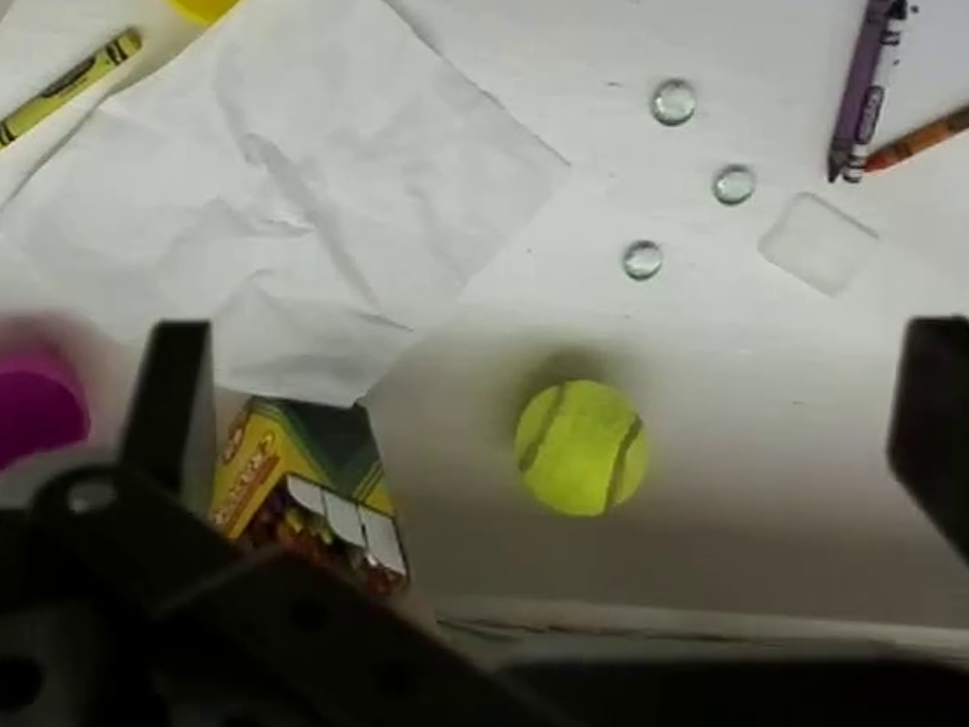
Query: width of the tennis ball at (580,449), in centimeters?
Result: 7cm.
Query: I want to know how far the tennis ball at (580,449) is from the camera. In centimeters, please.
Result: 62cm.
